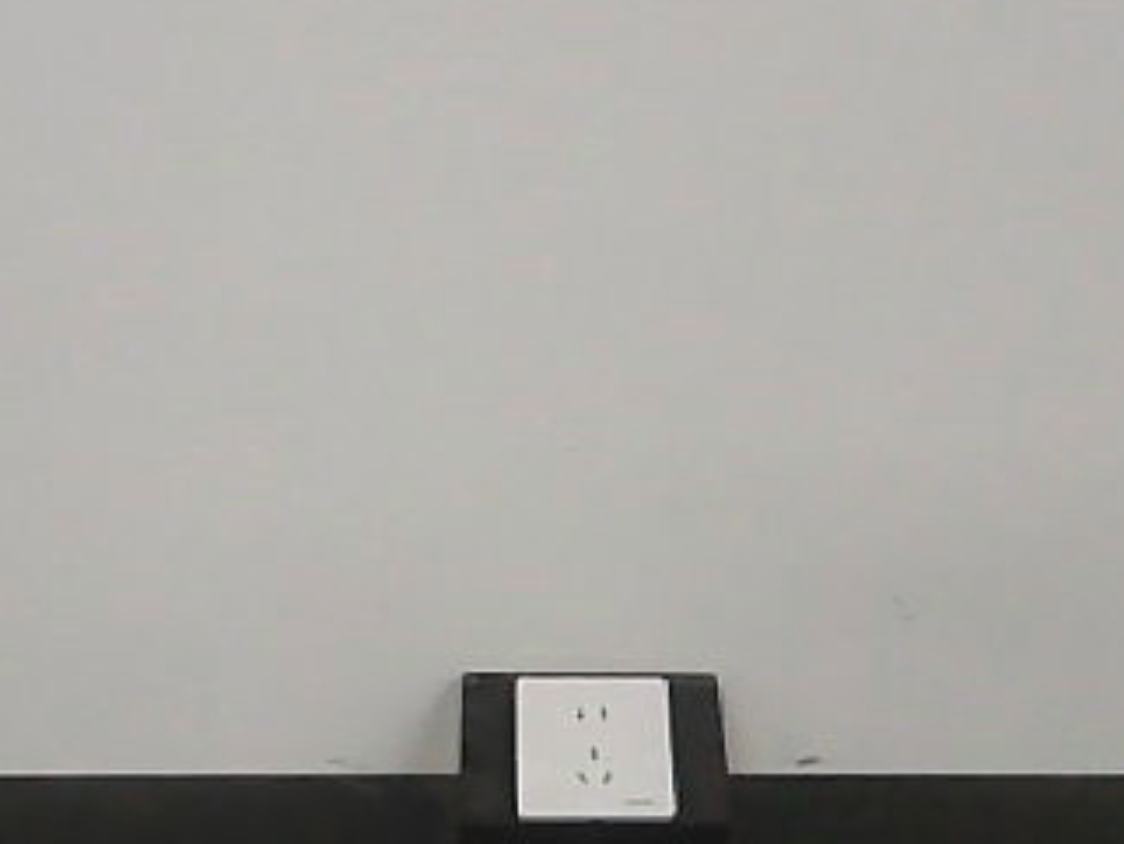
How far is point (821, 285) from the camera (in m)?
0.890
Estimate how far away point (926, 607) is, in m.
0.965
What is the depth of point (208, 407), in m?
0.912
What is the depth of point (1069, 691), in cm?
99.4
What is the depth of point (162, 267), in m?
0.880
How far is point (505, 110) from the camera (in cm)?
84.9
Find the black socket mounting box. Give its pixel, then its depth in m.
(491, 824), 0.921 m
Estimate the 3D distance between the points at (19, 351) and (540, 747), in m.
0.346
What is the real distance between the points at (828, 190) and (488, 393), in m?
0.202
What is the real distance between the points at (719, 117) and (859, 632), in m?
0.297
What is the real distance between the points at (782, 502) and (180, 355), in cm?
33.2
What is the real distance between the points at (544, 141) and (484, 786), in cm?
34.0
